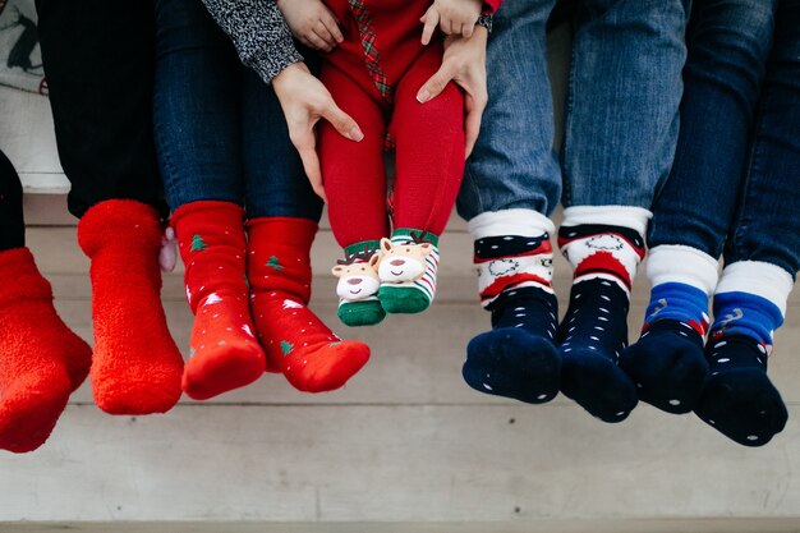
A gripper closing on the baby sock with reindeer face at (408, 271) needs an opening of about 0.06 m.
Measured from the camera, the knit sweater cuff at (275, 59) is 1.34 m away.
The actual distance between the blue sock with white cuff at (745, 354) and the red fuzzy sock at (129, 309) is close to 0.73 m.
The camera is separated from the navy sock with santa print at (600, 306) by 1.35 m.
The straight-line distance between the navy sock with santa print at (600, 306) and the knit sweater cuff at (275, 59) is 0.49 m.
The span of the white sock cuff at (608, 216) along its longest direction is 0.11 m.
